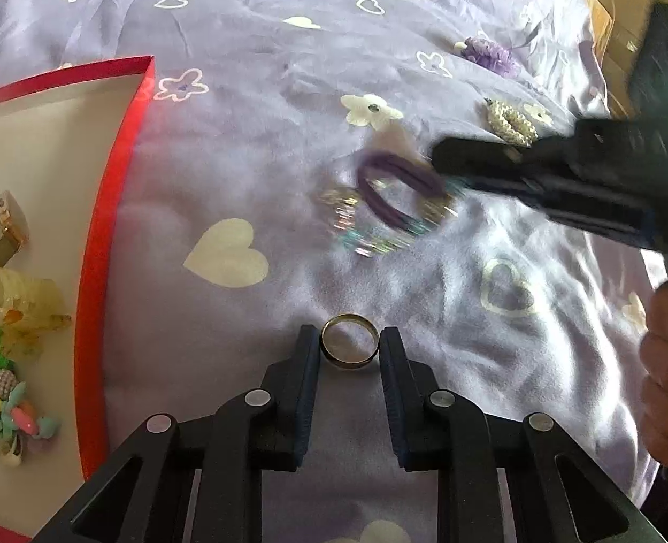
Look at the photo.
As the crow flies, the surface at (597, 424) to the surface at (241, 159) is 9.4 inches.
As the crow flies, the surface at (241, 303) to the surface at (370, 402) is 2.5 inches.
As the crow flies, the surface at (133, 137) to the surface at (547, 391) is 10.2 inches.
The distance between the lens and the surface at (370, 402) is 4.6 inches.
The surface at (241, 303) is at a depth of 5.1 inches.
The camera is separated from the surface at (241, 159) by 6.7 inches.
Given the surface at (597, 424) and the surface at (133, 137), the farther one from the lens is the surface at (133, 137).
